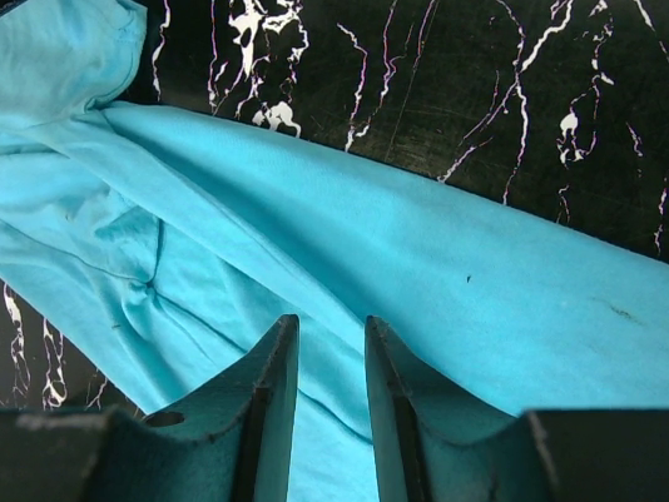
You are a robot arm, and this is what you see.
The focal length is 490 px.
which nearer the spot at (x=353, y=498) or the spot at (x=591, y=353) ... the spot at (x=591, y=353)
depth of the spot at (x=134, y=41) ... 288 mm
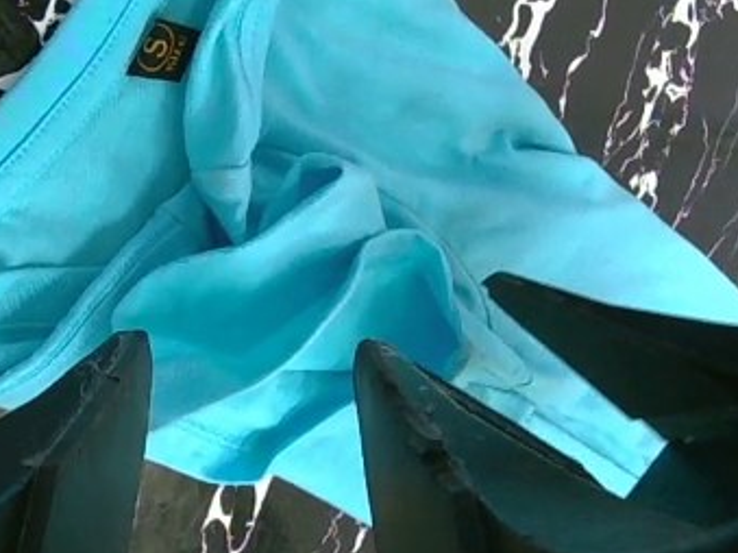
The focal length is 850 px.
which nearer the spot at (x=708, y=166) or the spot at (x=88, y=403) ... the spot at (x=88, y=403)
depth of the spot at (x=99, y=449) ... 104 mm
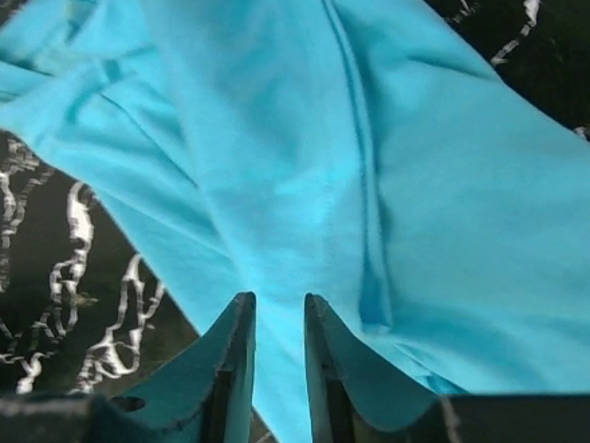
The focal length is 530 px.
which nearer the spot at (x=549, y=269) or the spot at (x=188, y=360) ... the spot at (x=188, y=360)
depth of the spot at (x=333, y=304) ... 199 mm
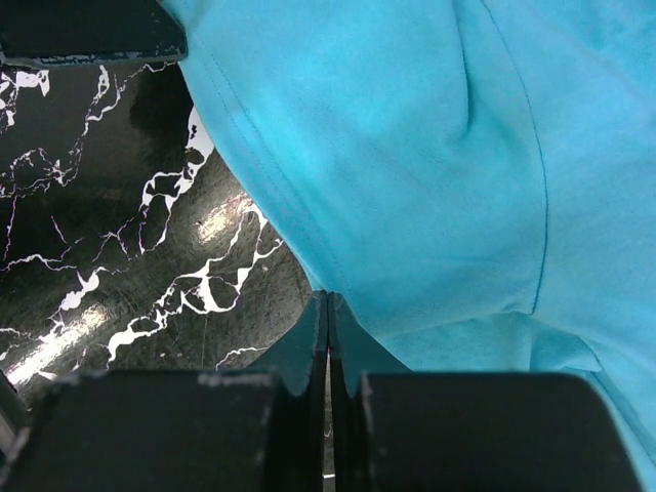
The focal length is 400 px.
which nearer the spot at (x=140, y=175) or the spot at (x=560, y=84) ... the spot at (x=560, y=84)
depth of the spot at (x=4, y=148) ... 206 mm
